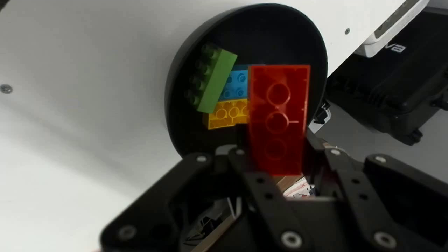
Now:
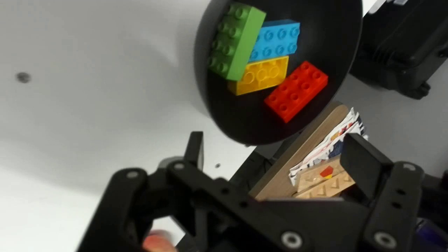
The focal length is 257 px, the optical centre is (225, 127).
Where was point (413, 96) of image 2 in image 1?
[405, 142]
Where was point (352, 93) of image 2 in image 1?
[347, 131]
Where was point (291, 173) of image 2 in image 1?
hidden
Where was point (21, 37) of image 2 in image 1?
[9, 53]
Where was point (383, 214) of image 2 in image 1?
on the gripper
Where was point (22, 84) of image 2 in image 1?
[5, 94]
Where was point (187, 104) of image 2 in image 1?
[161, 127]
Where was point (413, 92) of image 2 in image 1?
[405, 138]
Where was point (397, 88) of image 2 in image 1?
[390, 132]
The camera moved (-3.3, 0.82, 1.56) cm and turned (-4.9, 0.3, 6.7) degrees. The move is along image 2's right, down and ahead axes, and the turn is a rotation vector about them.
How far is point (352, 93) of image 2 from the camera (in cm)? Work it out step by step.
Same point in image 1: (347, 131)
Lens distortion: small
Corrected for the turn = (347, 131) rotated by (4.9, -0.3, -6.7) degrees = (344, 95)
Disparity in x = 344 − 352 = -8 px, too small to triangulate
Depth ≈ 133.3 cm
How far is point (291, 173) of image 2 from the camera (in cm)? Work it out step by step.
Same point in image 1: hidden, so can't triangulate
Depth ≈ 60.4 cm
